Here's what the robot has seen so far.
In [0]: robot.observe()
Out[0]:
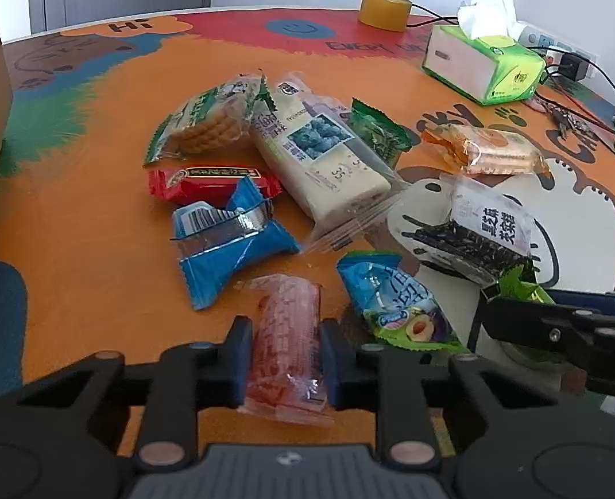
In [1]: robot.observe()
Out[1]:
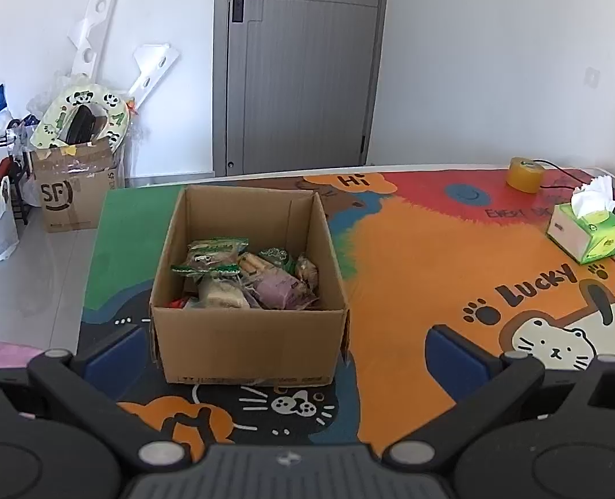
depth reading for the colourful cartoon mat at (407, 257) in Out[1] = 22 inches
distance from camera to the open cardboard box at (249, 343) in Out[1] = 13 inches
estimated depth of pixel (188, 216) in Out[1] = 19 inches
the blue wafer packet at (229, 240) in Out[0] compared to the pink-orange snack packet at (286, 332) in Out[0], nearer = The pink-orange snack packet
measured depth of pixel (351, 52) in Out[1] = 81 inches
